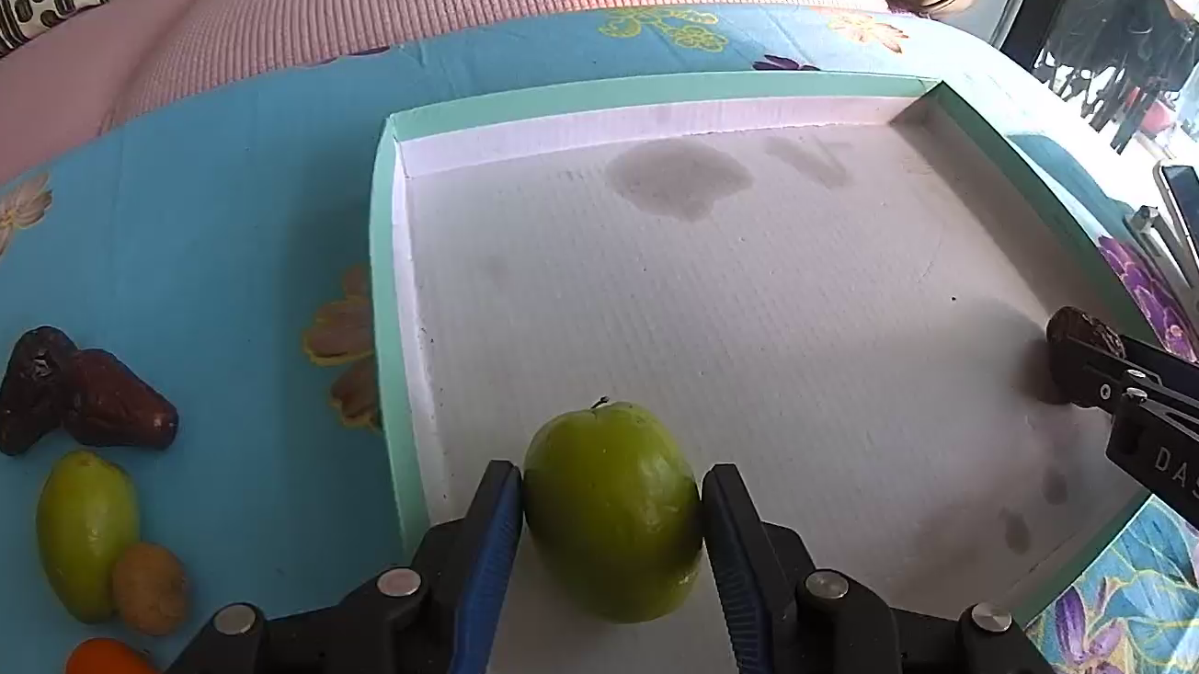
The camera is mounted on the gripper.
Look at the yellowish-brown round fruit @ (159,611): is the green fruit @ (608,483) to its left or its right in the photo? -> right
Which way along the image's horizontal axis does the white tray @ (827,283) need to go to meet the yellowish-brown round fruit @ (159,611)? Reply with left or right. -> left
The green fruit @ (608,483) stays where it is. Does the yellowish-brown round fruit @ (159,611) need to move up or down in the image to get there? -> up
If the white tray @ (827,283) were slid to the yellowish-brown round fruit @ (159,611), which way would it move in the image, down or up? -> down
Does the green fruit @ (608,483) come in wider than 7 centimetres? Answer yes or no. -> No.
